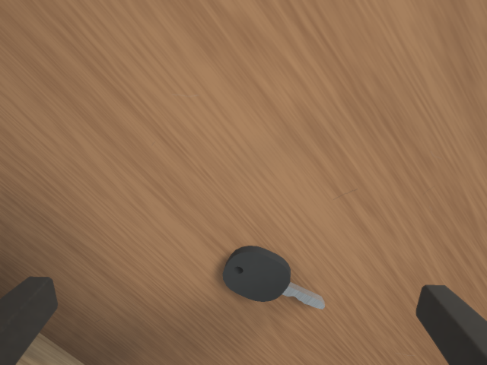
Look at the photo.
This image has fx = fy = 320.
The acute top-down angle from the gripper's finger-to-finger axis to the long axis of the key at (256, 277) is 23 degrees.
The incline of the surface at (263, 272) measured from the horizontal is 0 degrees.
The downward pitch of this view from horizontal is 58 degrees.
